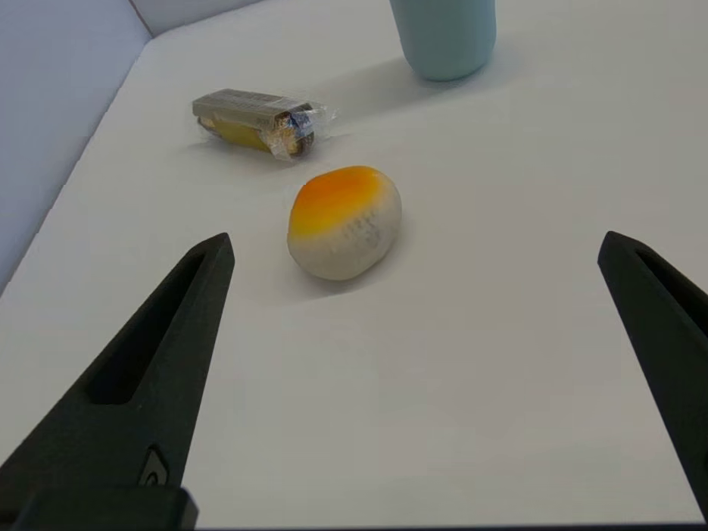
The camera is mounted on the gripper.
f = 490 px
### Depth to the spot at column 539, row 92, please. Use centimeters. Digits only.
31.2

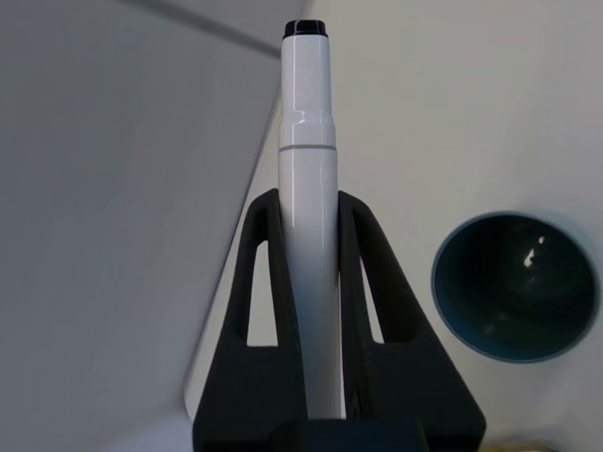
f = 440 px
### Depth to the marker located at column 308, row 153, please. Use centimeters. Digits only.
11.2

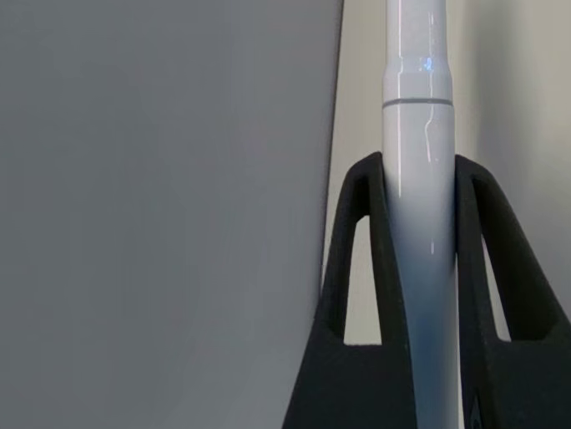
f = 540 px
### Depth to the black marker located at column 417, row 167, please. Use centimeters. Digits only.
10.7

